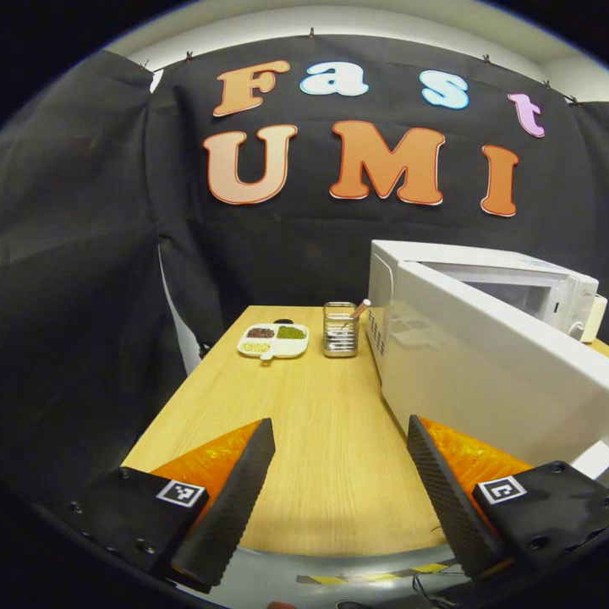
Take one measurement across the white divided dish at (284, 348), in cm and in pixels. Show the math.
True size ~ 16.5 cm
Edges: (238, 342), (308, 342)
Apparent size = 308 - 238 = 70 px
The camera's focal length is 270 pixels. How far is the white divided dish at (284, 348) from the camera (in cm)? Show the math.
Depth = focal length * true size / apparent size = 270 * 16.5 / 70 = 63.6 cm
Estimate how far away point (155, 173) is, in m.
0.74
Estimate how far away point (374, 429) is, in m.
0.38
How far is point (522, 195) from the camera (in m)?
0.76
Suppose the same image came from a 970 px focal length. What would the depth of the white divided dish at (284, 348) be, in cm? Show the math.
Depth = focal length * true size / apparent size = 970 * 16.5 / 70 = 228.6 cm
